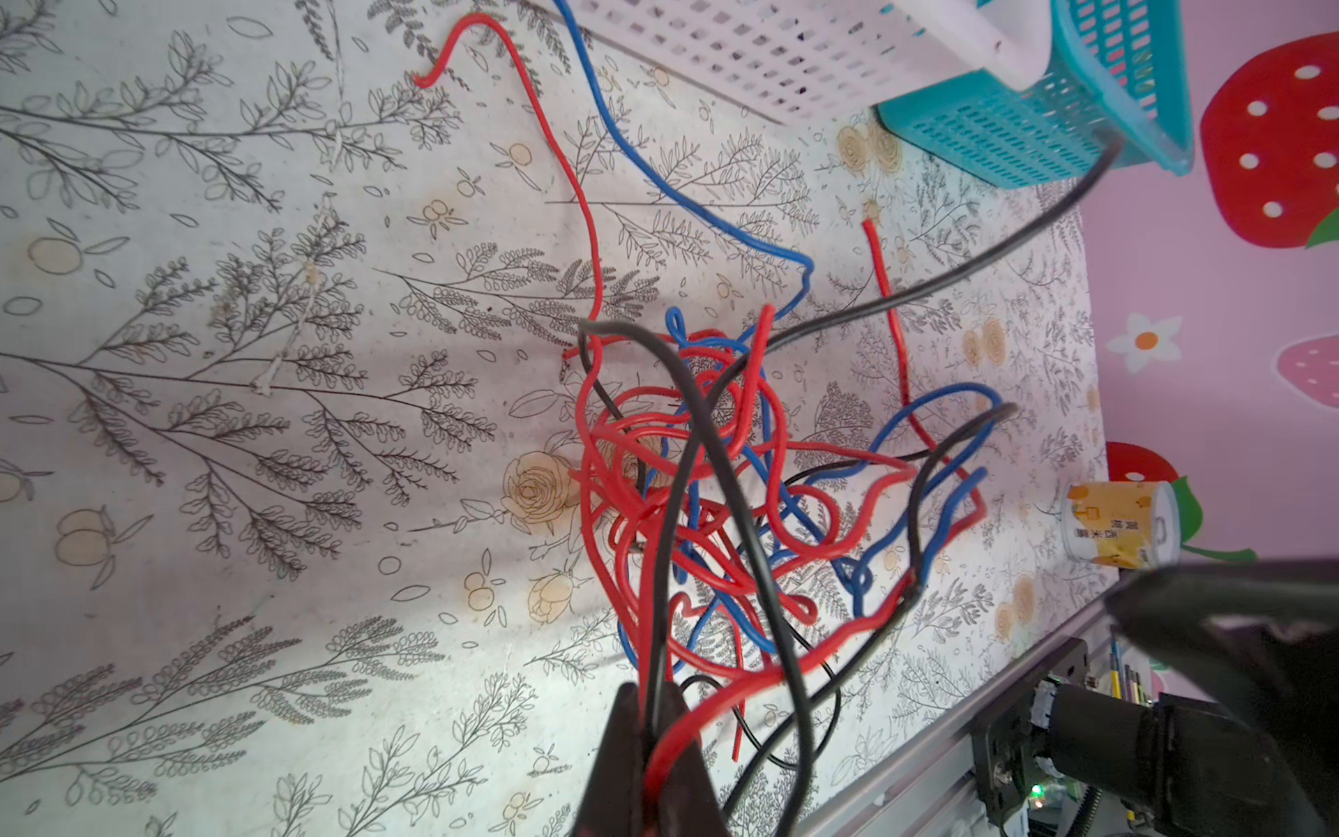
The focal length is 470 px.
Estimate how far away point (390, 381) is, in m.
0.16
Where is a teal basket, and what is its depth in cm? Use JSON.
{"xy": [1025, 137], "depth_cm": 30.9}
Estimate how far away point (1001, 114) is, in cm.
28.2
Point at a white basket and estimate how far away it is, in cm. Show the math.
Position in the image: (802, 59)
Edge pixels: (653, 62), (1047, 62)
Size in the image = 1047 - 653 = 394 px
Actual size ~ 16.2 cm
Distance = focal length * actual size / size in the image = 470 * 16.2 / 394 = 19.3 cm
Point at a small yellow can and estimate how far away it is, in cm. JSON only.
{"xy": [1123, 518], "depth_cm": 40.2}
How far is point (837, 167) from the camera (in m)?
0.29
